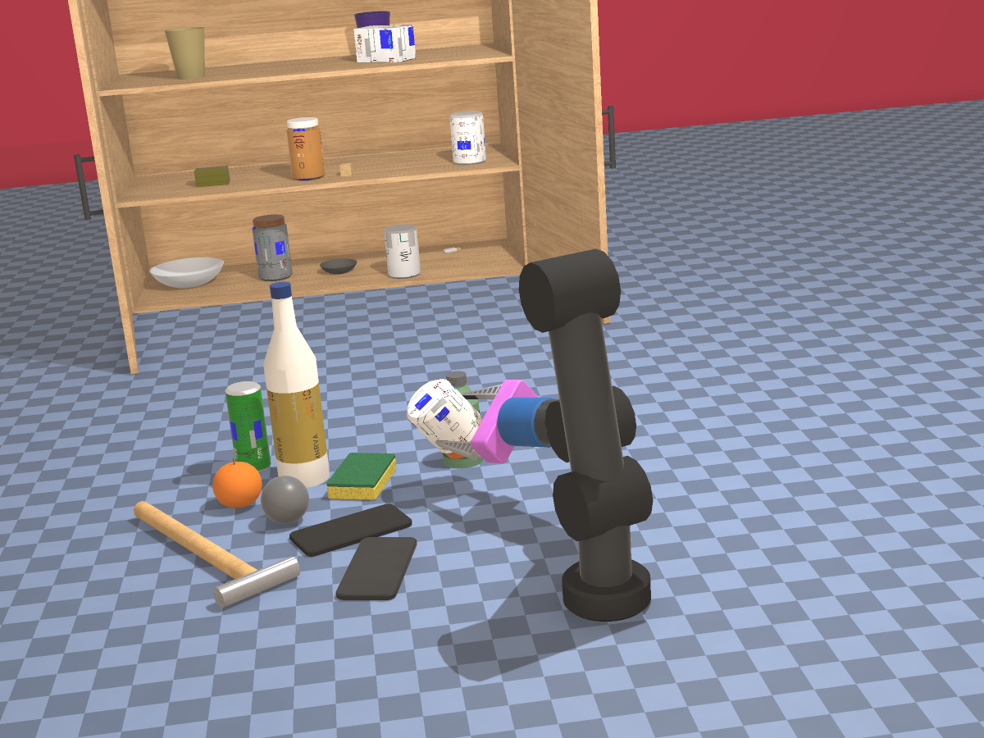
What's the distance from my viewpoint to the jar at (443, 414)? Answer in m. The distance between the lens and the jar at (443, 414) is 1.83 m.
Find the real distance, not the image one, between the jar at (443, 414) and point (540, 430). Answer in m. Measured in 3D, the distance from the jar at (443, 414) to point (540, 430) is 0.18 m.
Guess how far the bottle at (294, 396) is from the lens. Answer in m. From where the picture was taken, the bottle at (294, 396) is about 1.91 m away.
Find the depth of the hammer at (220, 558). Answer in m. The camera is separated from the hammer at (220, 558) by 1.71 m.
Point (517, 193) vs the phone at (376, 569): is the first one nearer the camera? No
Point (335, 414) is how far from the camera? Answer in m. The depth at point (335, 414) is 2.24 m.
